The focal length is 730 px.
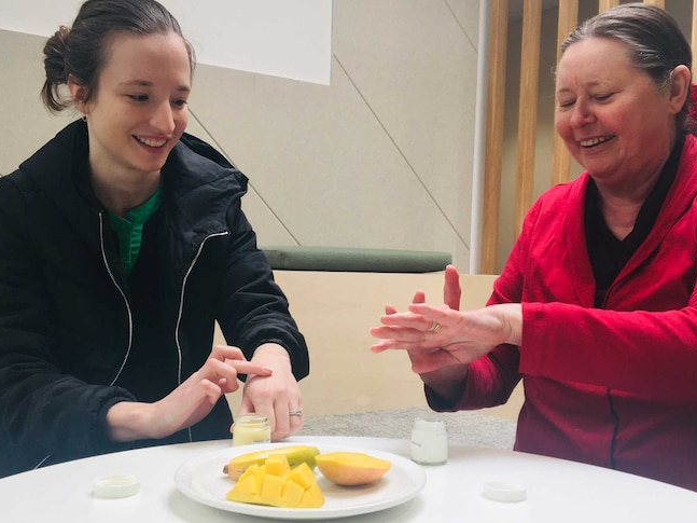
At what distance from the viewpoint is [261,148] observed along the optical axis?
3607 millimetres

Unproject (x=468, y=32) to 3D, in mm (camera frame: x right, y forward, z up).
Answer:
(704, 4299, 1344)

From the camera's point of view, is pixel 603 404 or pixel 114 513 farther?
pixel 603 404

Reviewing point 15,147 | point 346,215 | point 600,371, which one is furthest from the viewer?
point 346,215

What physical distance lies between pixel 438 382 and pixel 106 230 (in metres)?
0.70

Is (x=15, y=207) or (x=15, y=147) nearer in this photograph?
(x=15, y=207)

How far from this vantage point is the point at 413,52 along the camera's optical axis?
4103 millimetres

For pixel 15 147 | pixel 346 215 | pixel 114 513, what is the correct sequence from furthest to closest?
pixel 346 215, pixel 15 147, pixel 114 513

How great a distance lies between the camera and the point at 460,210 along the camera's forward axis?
4.31m

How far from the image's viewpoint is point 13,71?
118 inches

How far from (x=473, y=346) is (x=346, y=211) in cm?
274

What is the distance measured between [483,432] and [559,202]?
191 centimetres

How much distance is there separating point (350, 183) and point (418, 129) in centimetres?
56

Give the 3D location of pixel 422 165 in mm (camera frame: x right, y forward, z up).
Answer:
(422, 4149, 544)

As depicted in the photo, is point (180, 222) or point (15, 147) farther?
point (15, 147)

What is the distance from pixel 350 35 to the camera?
385 centimetres

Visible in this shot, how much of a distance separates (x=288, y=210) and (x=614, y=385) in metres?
2.75

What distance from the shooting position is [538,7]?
13.3ft

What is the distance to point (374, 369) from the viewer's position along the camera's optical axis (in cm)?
344

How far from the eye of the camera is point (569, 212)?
4.65 ft

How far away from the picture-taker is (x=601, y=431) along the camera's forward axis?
1.26 metres

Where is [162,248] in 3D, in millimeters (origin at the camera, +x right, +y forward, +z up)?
(-383, 1508, 27)

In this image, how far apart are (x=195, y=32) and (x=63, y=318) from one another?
2285 mm
